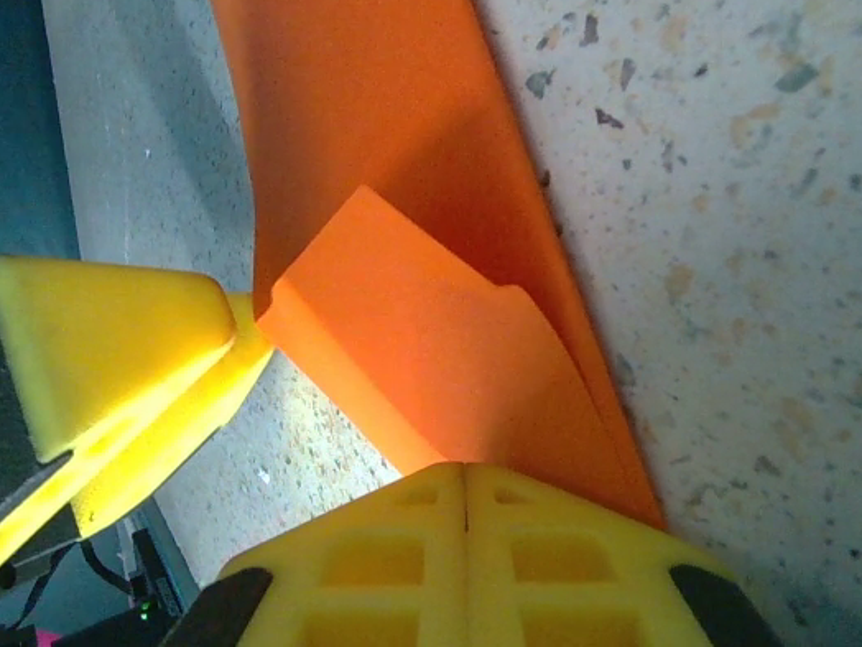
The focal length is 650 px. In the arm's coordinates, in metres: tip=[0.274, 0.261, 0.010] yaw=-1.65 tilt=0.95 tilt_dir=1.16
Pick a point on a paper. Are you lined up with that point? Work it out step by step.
Paper: at (357, 104)
Going straight down, the gripper lands at: (506, 482)
Offset right in the image: about -0.031 m
Offset up in the image: about 0.057 m
Image right, in the arm's axes = (cos(yaw), sin(yaw)) = (cos(-1.65), sin(-1.65)) = (-0.079, -0.997)
Image up, in the arm's axes = (-sin(yaw), cos(yaw)) = (0.997, -0.079)
Move = offset right * image right + offset up * image up = -0.031 * (-0.079, -0.997) + 0.057 * (0.997, -0.079) = (0.059, 0.026) m
Goal = tip + move = (0.274, 0.261) + (0.059, 0.026) = (0.333, 0.287) m
Distance to move = sqrt(0.059^2 + 0.026^2) = 0.064 m
Lined up (within 0.02 m)? 0.064 >= 0.02, so no
